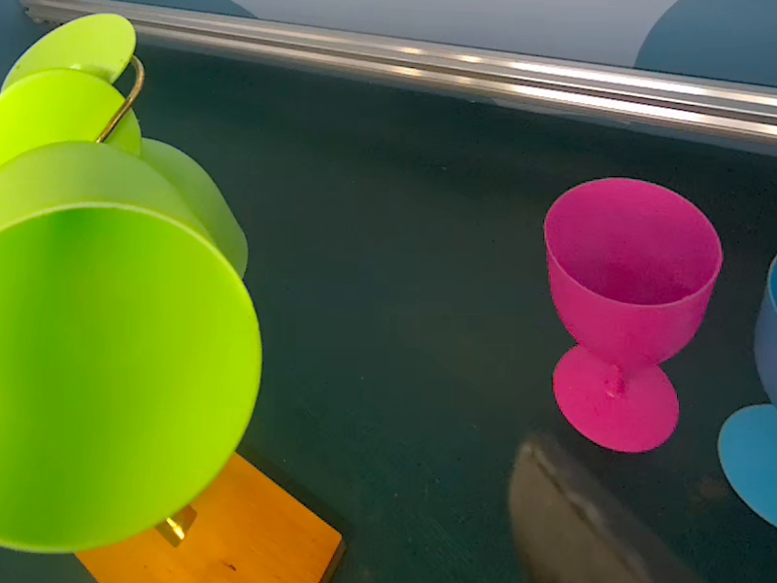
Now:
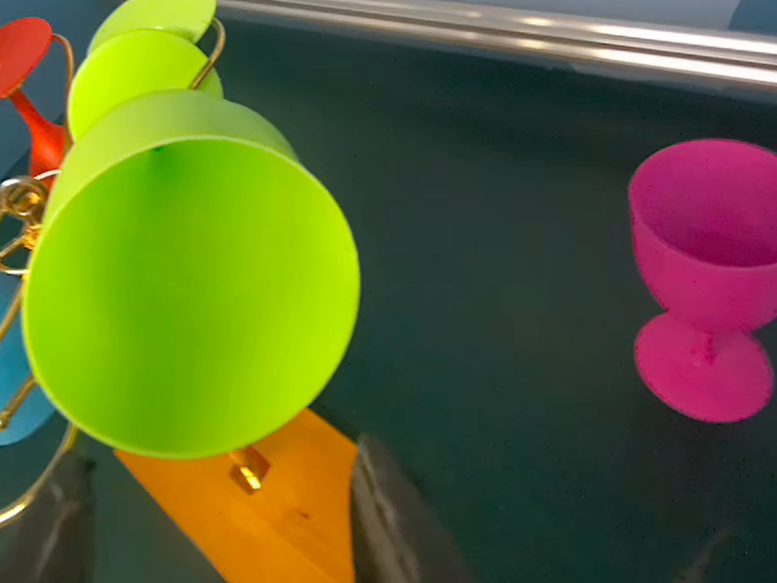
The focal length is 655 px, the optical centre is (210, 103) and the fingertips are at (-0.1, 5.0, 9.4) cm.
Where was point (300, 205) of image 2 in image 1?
[200, 272]
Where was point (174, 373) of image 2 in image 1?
[69, 451]
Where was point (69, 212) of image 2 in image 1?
out of view
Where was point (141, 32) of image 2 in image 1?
[55, 71]
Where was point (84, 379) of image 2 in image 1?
out of view
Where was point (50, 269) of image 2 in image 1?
out of view
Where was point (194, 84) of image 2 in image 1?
[105, 132]
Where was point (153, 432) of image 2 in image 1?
[42, 524]
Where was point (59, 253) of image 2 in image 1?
out of view
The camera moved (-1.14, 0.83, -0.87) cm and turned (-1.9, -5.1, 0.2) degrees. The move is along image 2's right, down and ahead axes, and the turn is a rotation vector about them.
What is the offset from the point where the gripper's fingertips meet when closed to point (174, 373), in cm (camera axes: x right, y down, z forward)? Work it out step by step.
In image 1: (69, 451)
Lens distortion: small
Without the rotation = (69, 451) rotated by (1.9, 5.1, -0.2) degrees = (132, 419)
Disparity in y = 419 − 373 = 46 px
Pixels from centre = 419 − 103 = 316 px
Depth = (focal length × move down − pixels from centre × move ahead) ÷ disparity = (655 × 0.83 − 316 × (-0.87)) ÷ 46 = (543.65 − (-274.92)) ÷ 46 = 818.57 ÷ 46 = 17.8 cm
Right of the camera ≈ -1.0 cm
Down from the camera ≈ 6.9 cm
Offset = (right, down, depth) − fingertips = (-1.0, 6.9, 17.8) − (-0.1, 5.0, 9.4) = (-0.9, 1.9, 8.4) cm
Between the fingers? no
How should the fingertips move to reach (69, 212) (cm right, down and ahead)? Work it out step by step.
In image 1: out of view, so can't triangulate
Depth ≈ 18.1 cm
Right of the camera ≈ -3.9 cm
Down from the camera ≈ 2.8 cm
Offset = (right, down, depth) − fingertips = (-3.9, 2.8, 18.1) − (-0.1, 5.0, 9.4) = (-3.8, -2.2, 8.7) cm
Between the fingers? no
